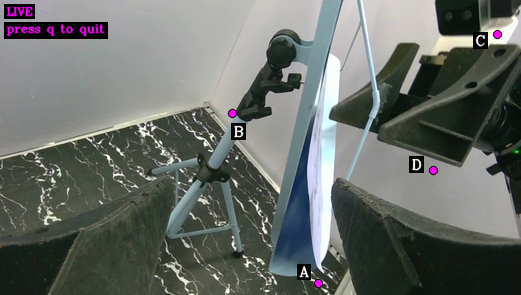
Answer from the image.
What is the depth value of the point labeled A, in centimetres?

71.3cm

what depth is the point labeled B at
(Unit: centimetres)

94.8cm

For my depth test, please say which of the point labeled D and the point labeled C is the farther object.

the point labeled D

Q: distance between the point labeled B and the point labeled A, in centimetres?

60.0cm

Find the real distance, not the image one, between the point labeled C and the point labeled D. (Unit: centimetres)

44.5cm

